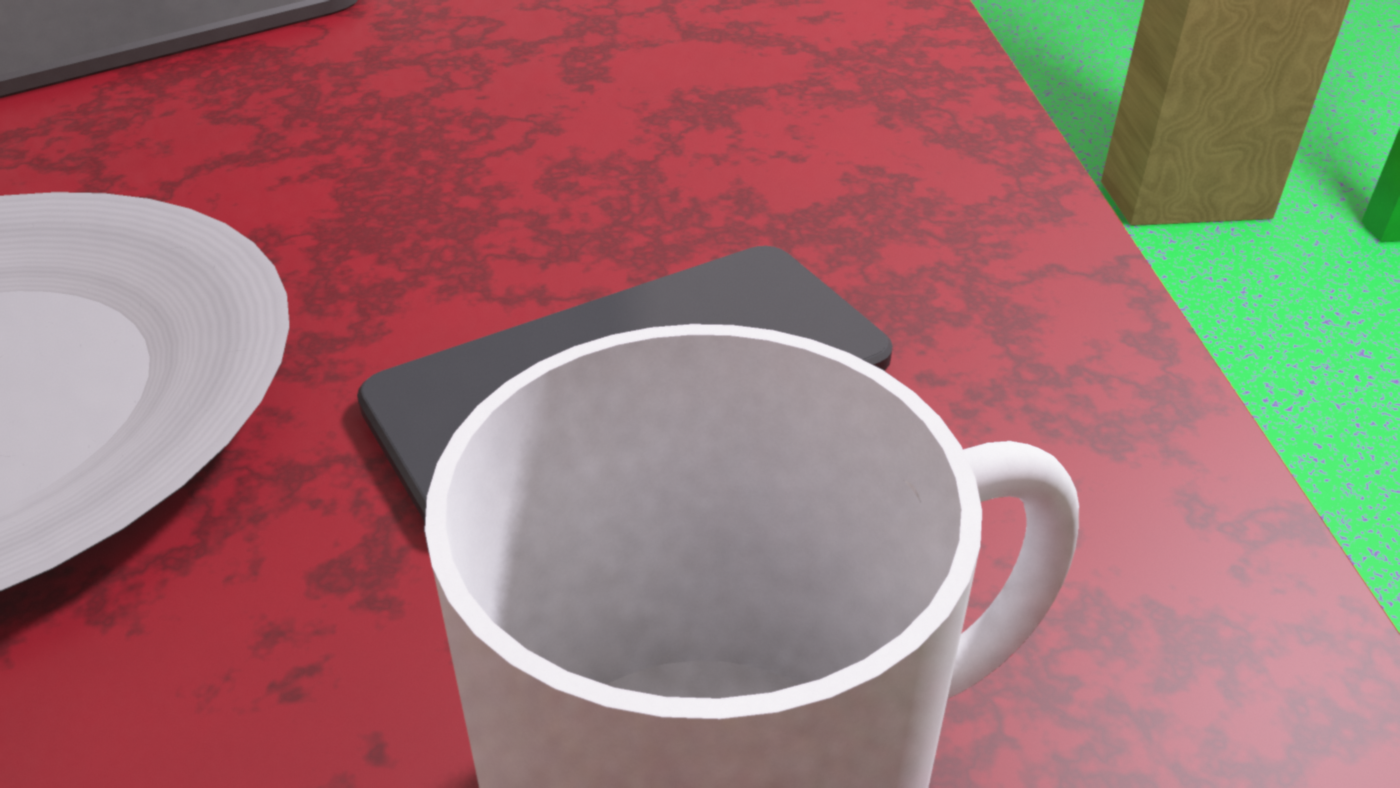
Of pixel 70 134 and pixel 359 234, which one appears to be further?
pixel 70 134

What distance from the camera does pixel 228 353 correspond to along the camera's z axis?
356 mm

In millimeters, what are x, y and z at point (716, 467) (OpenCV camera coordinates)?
(3, 15, 239)

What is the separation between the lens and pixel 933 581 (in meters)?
0.207

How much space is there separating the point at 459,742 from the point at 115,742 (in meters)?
0.077

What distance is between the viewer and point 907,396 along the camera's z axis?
204 mm

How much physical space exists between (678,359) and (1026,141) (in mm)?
311

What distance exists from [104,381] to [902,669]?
0.288m

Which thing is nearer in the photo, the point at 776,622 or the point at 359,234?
the point at 776,622

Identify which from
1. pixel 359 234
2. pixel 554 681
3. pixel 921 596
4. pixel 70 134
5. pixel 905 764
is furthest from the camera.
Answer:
pixel 70 134

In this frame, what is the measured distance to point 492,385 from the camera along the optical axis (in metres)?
0.351

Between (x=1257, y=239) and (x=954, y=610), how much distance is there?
188.7 cm

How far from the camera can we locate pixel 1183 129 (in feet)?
5.806

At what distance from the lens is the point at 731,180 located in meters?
0.460

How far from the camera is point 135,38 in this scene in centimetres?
54.0

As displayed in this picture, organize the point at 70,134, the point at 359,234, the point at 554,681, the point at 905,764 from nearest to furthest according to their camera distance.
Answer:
the point at 554,681 → the point at 905,764 → the point at 359,234 → the point at 70,134

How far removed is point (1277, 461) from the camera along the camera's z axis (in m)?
0.337

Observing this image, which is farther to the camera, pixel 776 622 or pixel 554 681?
pixel 776 622

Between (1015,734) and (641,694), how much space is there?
0.461ft

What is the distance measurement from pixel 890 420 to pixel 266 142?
1.188ft

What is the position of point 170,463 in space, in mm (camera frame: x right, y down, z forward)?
(-140, 18, 316)

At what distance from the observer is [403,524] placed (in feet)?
1.045

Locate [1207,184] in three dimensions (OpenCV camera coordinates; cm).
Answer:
(78.0, -32.2, 183.4)
